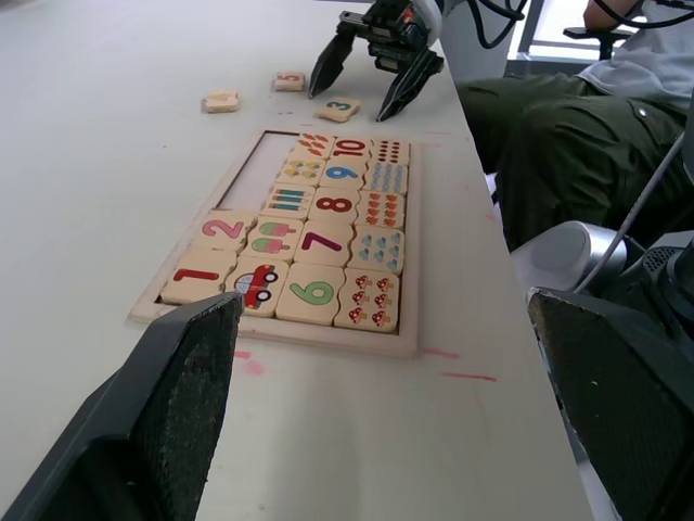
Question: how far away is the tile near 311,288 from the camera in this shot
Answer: 20.8 centimeters from the camera.

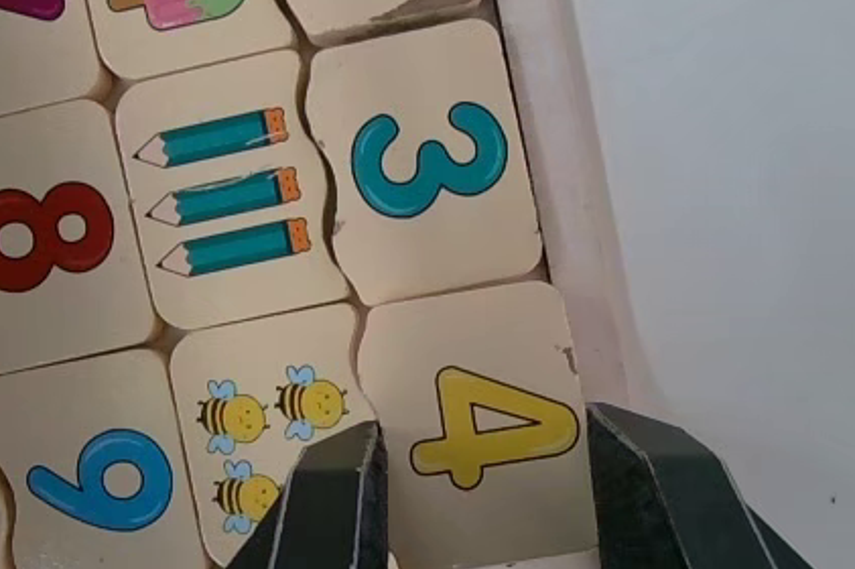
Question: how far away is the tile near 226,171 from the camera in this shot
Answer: 11.0 centimeters from the camera.

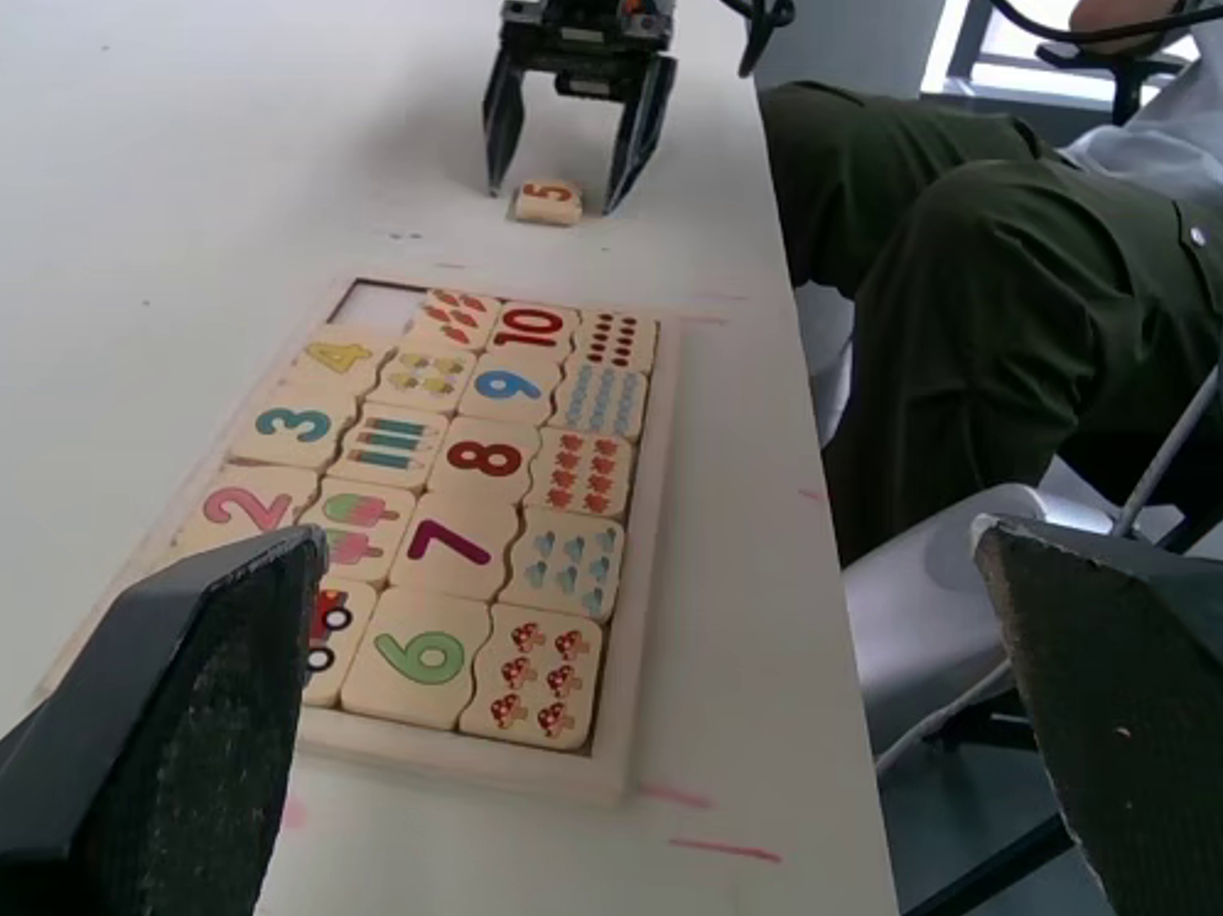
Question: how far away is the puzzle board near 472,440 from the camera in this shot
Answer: 28.9 centimeters from the camera.

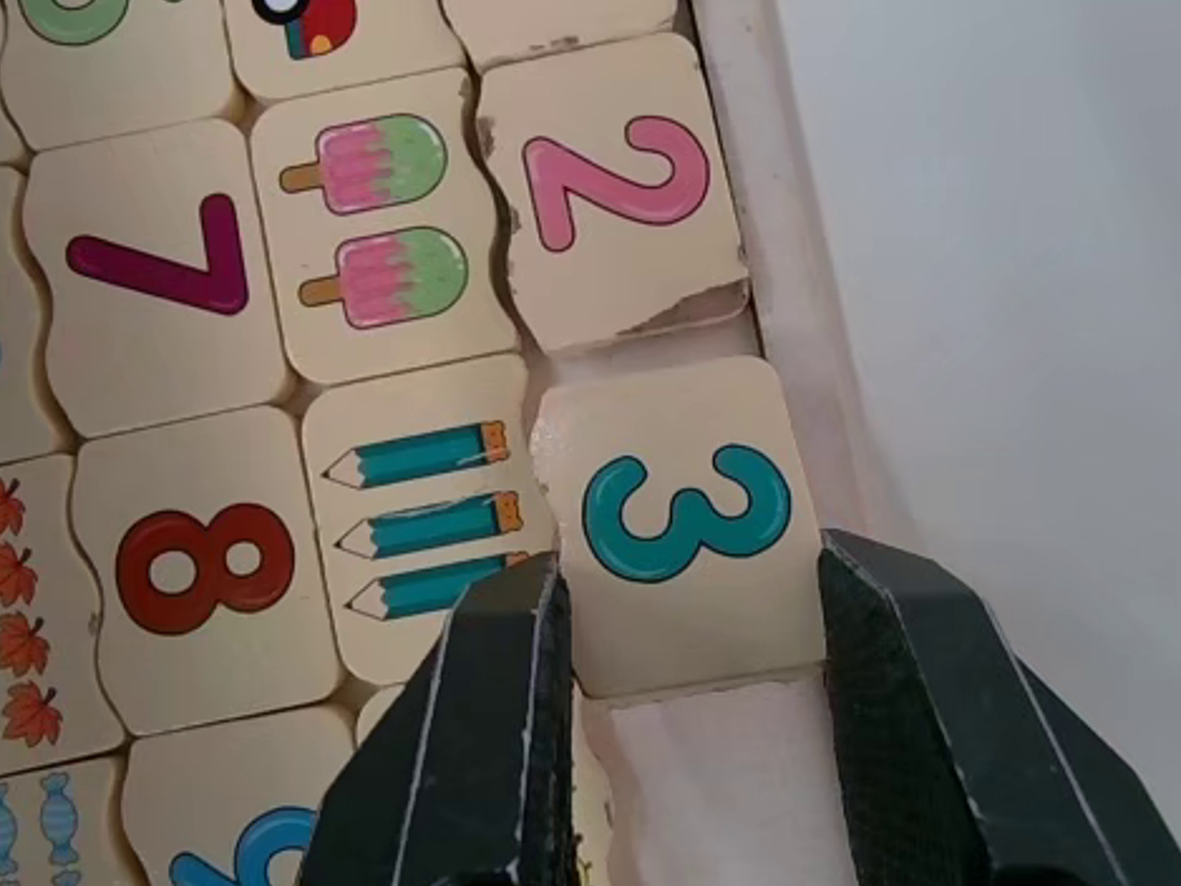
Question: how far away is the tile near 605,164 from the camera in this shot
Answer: 11.6 centimeters from the camera.

